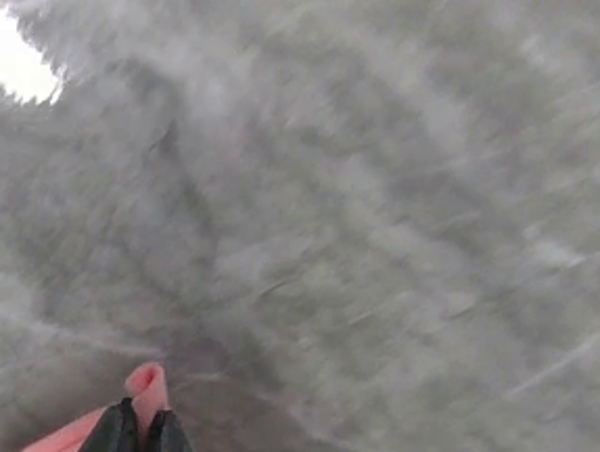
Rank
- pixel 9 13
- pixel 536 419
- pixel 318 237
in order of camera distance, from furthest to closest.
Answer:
pixel 536 419 → pixel 318 237 → pixel 9 13

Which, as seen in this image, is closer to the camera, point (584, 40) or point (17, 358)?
point (17, 358)

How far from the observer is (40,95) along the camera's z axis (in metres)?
0.177

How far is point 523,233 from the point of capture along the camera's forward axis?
0.211 meters

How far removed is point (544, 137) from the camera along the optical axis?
209 millimetres

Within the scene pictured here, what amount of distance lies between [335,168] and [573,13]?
0.066 metres

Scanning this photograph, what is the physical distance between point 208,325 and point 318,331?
27mm

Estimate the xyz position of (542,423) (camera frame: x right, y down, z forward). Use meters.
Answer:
(0.062, 0.052, 0.218)

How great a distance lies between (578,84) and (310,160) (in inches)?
2.64

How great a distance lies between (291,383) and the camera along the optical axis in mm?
199

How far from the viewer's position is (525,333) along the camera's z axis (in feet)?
0.701

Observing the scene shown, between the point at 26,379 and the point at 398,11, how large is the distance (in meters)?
0.120

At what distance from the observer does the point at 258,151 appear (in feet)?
0.627

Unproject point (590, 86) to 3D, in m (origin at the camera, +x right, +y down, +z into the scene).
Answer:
(0.068, -0.032, 0.211)

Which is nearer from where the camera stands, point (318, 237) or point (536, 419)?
point (318, 237)

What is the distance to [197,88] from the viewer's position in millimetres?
186

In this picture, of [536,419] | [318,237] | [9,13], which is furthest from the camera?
[536,419]

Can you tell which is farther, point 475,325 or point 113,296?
point 475,325

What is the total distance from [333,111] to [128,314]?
0.066m

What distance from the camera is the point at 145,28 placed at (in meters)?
0.182

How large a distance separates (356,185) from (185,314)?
50 mm

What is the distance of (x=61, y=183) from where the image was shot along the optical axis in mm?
180

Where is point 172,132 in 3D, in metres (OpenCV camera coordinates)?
(-0.029, -0.021, 0.186)
